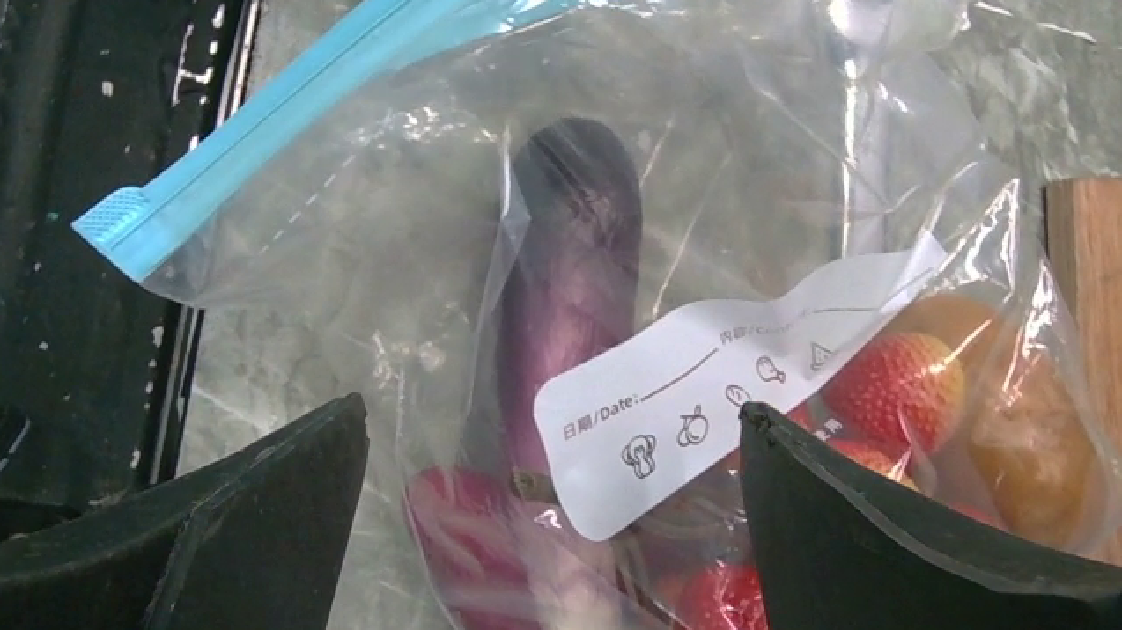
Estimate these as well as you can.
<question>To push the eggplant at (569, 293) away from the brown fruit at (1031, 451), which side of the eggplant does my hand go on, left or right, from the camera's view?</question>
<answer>Right</answer>
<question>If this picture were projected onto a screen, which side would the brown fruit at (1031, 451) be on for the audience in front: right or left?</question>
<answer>Right</answer>
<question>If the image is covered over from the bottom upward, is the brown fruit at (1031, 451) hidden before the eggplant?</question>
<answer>Yes</answer>
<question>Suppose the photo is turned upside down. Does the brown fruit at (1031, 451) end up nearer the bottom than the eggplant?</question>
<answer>No</answer>
